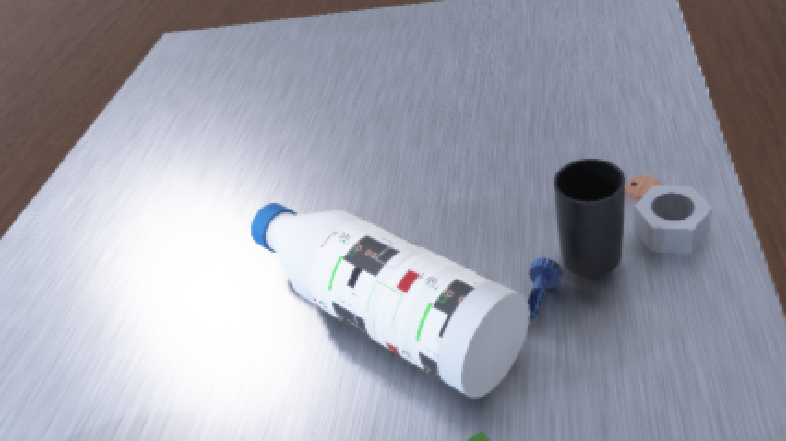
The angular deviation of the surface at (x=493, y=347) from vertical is 0 deg.
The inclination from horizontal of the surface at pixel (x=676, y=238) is 89 deg.
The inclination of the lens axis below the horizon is 41 deg.
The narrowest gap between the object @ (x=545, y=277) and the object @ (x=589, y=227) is 0.9 centimetres.
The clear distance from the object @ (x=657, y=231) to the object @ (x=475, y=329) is 9.7 centimetres.
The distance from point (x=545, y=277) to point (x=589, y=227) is 4.0 centimetres.
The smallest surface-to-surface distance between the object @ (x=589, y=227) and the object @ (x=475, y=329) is 5.4 centimetres.
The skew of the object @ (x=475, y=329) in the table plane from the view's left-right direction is 42 deg.
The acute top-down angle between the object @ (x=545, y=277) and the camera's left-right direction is 65 deg.
